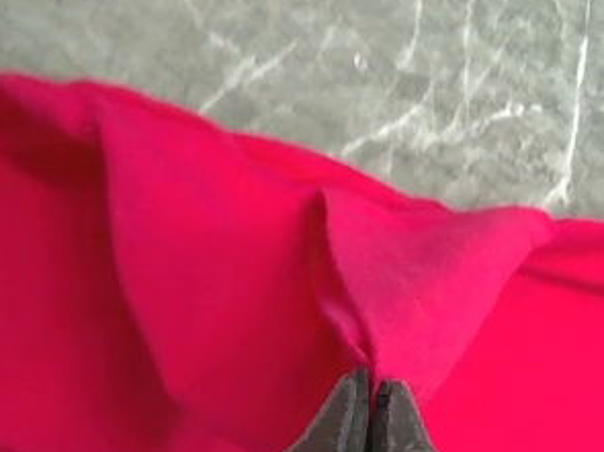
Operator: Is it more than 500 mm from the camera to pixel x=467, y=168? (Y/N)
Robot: N
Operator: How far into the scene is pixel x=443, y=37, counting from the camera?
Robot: 39.0 cm
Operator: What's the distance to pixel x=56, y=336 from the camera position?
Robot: 26.6 cm
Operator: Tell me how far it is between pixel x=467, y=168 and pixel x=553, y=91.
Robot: 8.6 cm
